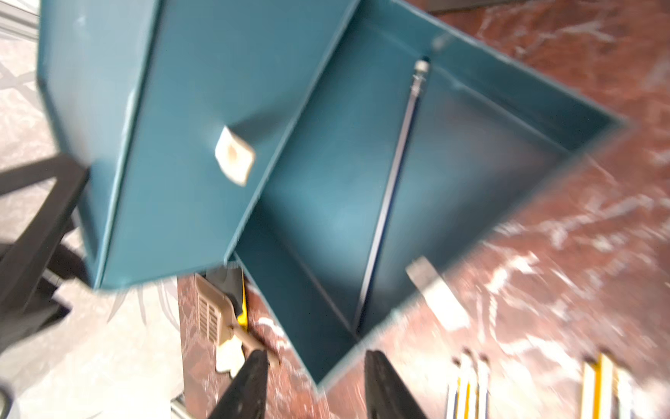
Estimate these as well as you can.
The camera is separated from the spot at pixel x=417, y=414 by 0.066 metres.
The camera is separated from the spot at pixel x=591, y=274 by 0.196 metres.
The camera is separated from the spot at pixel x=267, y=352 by 0.378 metres.
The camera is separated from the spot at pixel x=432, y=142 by 0.177 metres.
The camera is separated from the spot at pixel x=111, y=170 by 0.101 metres.
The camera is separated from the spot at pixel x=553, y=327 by 0.208 metres.
